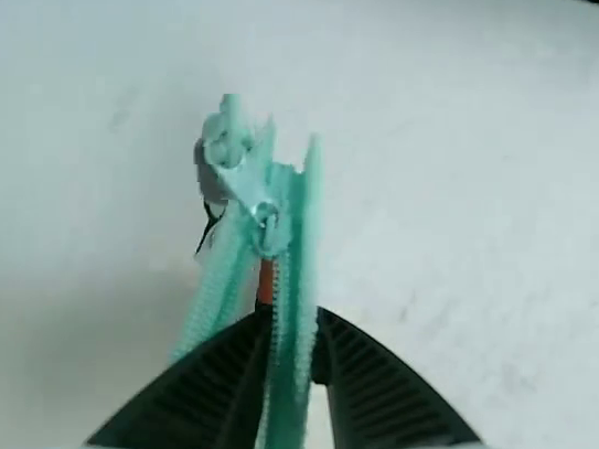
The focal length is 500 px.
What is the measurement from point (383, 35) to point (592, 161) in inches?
6.63

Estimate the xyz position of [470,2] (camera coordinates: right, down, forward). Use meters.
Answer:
(0.124, -0.161, 0.362)

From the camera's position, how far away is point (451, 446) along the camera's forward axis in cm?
8.2

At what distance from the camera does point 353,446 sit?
88 millimetres

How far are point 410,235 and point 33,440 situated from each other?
274 mm

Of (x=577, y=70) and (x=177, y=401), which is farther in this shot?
(x=577, y=70)

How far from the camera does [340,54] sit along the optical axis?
365 millimetres

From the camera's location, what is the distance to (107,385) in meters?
0.323

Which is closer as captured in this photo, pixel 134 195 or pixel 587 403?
pixel 587 403

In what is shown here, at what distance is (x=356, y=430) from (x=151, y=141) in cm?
31.6

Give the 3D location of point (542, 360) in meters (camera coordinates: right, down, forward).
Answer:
(0.146, 0.082, 0.294)

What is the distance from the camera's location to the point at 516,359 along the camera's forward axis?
0.296 meters

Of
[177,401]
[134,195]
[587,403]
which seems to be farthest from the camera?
[134,195]

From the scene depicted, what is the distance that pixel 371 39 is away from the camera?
1.198 ft

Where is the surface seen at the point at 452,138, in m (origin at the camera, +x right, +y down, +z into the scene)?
(0.105, -0.059, 0.338)

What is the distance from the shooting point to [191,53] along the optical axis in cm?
38.2

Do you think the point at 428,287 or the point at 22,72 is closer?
the point at 428,287

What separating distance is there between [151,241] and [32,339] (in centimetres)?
10.0

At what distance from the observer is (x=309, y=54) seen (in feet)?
1.210

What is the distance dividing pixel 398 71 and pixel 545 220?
0.144 meters

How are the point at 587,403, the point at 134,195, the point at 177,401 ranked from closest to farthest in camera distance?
the point at 177,401, the point at 587,403, the point at 134,195

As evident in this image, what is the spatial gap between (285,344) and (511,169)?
25.4 centimetres

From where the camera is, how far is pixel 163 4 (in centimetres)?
39.6
